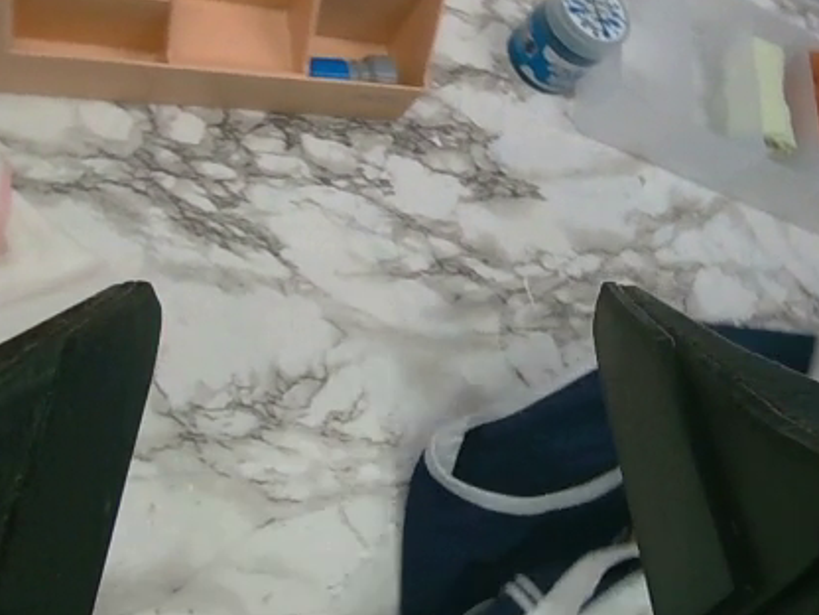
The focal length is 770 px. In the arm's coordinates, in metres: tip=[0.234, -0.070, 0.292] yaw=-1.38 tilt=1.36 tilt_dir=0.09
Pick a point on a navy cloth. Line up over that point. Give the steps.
Navy cloth: at (467, 548)
Going straight down, the gripper lands at: (147, 475)
Offset right in the image: about 0.163 m
Offset up in the image: about -0.031 m
Image right, in the arm's axes = (cos(yaw), sin(yaw)) = (cos(-1.38), sin(-1.38)) = (0.190, -0.982)
Image up, in the arm's axes = (-sin(yaw), cos(yaw)) = (0.982, 0.190)
Move = offset right * image right + offset up * image up = 0.163 * (0.190, -0.982) + (-0.031) * (0.982, 0.190) = (0.001, -0.166) m
Goal = tip + move = (0.234, -0.070) + (0.001, -0.166) = (0.235, -0.236) m
Distance to move = sqrt(0.001^2 + (-0.166)^2) = 0.166 m
Lined up to begin with (within 0.02 m)? 0.166 >= 0.02, so no
